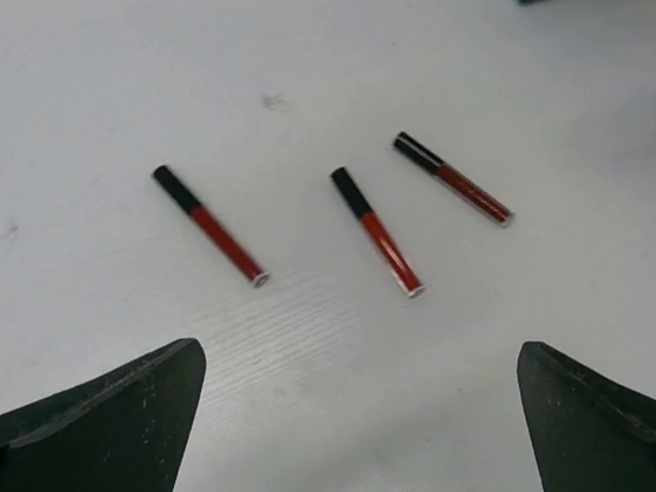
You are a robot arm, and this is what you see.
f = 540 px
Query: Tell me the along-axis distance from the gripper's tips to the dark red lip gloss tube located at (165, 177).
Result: That'd be 20.1 cm.
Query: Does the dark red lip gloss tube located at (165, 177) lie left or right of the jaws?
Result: Pretty sure it's left.
